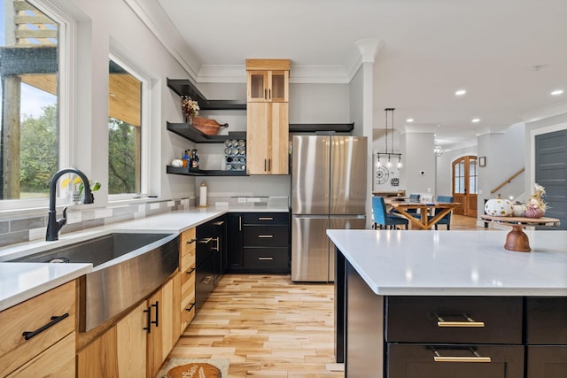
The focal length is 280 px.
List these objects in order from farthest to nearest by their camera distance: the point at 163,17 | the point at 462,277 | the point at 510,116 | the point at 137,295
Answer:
the point at 510,116, the point at 163,17, the point at 137,295, the point at 462,277

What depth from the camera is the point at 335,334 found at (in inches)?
72.2

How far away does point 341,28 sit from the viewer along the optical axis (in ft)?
9.65

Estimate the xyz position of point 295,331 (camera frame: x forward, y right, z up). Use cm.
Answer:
(225, 10, -115)

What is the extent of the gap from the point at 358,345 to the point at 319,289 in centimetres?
199

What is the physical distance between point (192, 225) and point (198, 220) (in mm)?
181

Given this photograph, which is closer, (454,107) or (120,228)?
(120,228)

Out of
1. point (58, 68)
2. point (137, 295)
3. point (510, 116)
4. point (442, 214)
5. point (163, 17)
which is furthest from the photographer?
point (510, 116)

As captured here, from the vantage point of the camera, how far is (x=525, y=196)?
6598 mm

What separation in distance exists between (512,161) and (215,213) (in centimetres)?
908

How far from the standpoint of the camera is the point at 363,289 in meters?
1.13

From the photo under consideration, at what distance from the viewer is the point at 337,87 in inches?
157

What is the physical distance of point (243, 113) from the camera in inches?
158

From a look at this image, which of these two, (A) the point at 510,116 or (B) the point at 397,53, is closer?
(B) the point at 397,53

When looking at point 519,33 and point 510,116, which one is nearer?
point 519,33

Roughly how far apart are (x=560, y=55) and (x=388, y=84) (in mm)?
2049

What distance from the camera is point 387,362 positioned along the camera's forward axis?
85 centimetres

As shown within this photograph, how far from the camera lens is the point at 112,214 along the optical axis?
2.16 metres

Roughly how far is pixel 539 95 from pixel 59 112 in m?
6.95

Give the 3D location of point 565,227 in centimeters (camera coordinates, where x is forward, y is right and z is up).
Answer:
(539, 543, -75)

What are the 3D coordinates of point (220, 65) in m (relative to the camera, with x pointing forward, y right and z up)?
(3.87, -0.87, 1.71)

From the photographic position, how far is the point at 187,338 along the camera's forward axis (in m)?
2.14

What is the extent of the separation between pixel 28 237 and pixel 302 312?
207 centimetres
